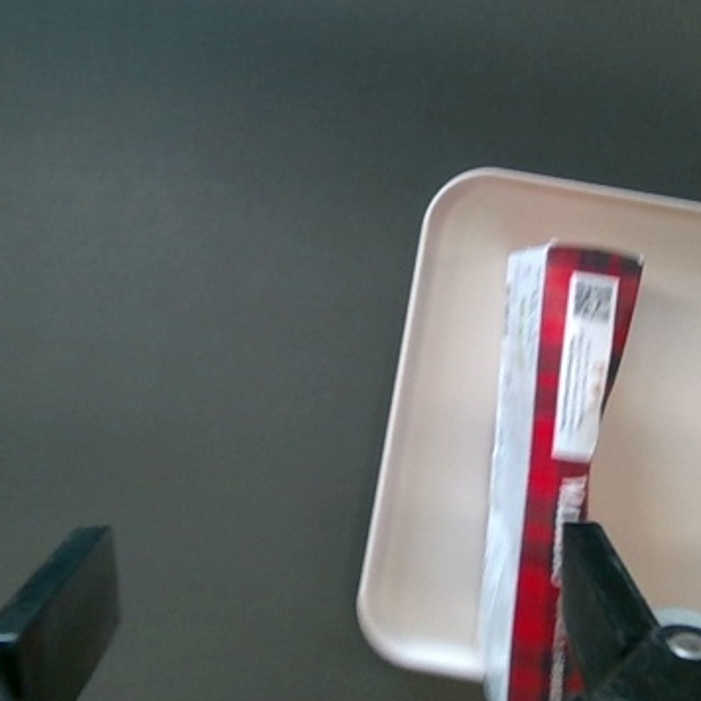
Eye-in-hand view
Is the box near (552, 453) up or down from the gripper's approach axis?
down
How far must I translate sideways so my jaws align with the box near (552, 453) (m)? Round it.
0.08 meters to the right
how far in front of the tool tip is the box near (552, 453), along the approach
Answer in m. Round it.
approximately 0.14 meters
